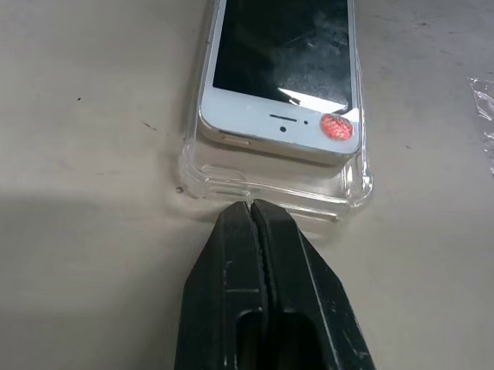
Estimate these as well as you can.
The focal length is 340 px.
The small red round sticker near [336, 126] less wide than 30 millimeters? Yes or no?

Yes

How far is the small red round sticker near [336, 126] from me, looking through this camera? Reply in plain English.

That's 114 millimeters.

